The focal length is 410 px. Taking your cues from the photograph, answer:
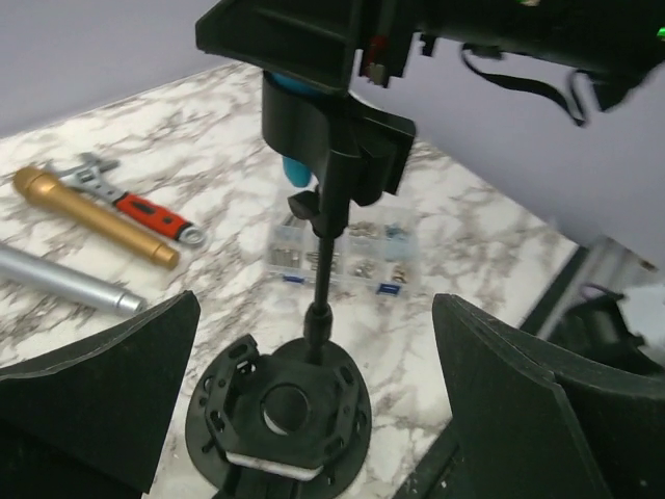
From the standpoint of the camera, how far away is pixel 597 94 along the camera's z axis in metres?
0.20

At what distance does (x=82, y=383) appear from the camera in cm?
8.0

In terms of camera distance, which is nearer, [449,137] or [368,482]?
[368,482]

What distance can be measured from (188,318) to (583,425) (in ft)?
0.39

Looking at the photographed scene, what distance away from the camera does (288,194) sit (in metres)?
0.62

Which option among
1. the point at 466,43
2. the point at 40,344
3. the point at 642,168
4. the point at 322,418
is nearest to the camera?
the point at 466,43

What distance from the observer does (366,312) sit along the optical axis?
51.8 cm

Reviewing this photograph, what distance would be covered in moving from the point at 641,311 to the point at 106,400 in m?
0.44

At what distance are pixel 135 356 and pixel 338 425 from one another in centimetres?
14.5

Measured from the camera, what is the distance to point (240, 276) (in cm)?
51.9

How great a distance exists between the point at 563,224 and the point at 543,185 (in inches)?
3.05

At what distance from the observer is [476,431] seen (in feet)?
0.35

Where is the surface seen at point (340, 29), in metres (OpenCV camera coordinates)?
(0.002, -0.096, 0.174)

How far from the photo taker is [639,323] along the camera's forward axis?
368 millimetres

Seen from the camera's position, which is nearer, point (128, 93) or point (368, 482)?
point (368, 482)

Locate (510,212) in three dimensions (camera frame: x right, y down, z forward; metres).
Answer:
(0.294, -0.070, 0.679)

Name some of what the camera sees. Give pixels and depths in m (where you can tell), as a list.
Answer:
- pole (323, 260): 0.277 m
- black ring mount (275, 400)

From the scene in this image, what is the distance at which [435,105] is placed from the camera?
75.0cm
